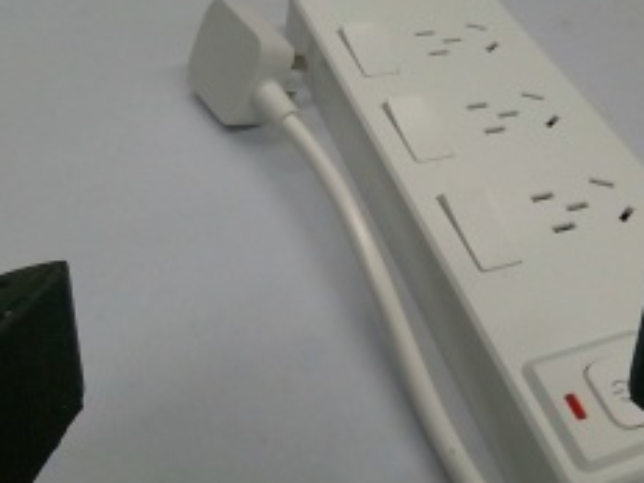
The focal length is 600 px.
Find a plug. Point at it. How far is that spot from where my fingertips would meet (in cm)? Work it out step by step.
Where the fingertips would meet: at (371, 315), depth ≈ 11.2 cm
Plug: at (240, 54), depth ≈ 20.9 cm
Forward = object depth - fingertip depth = 20.9 - 11.2 = 9.7 cm
Right of the fingertips ≈ -3.6 cm
Down from the fingertips ≈ -8.5 cm
Distance = sqrt(forward^2 + right^2 + down^2) = sqrt(9.7^2 + (-3.6)^2 + (-8.5)^2) = 13.4 cm
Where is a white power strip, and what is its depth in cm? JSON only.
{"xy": [526, 217], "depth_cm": 18.3}
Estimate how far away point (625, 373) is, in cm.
15.3
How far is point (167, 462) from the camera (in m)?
0.16
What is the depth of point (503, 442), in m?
0.16
